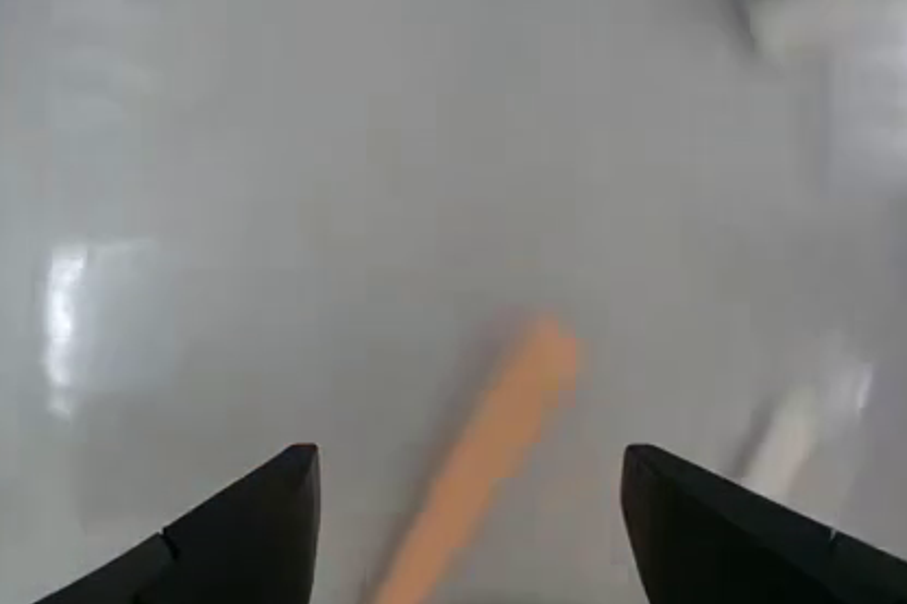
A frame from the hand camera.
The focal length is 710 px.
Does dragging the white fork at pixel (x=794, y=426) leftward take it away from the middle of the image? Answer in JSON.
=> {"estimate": "no"}
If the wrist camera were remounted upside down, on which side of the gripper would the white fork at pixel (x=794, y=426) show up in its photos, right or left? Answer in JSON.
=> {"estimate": "left"}
